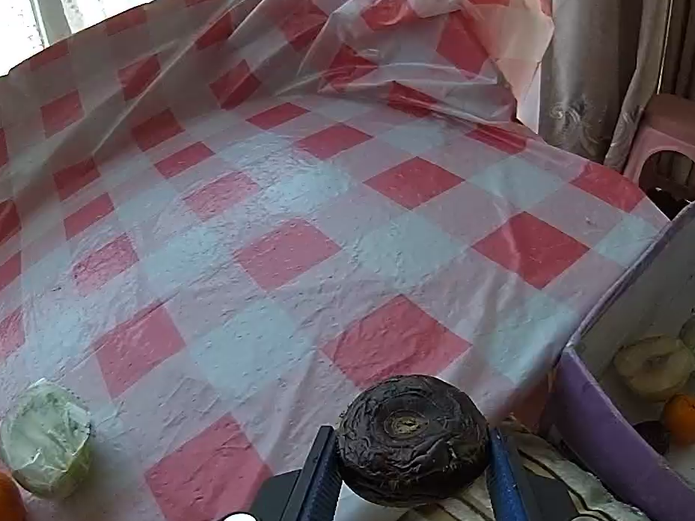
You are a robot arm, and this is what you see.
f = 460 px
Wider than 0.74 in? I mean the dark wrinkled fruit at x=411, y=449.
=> yes
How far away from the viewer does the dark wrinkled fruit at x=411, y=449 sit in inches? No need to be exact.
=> 4
